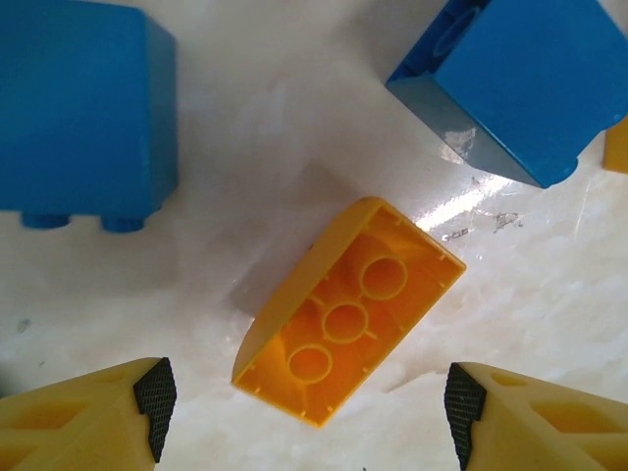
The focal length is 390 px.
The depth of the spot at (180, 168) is 10.6cm.
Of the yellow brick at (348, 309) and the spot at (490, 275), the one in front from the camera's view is the yellow brick at (348, 309).
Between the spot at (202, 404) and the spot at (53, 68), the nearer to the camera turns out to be the spot at (53, 68).
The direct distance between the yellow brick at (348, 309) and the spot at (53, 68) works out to 8.5cm.
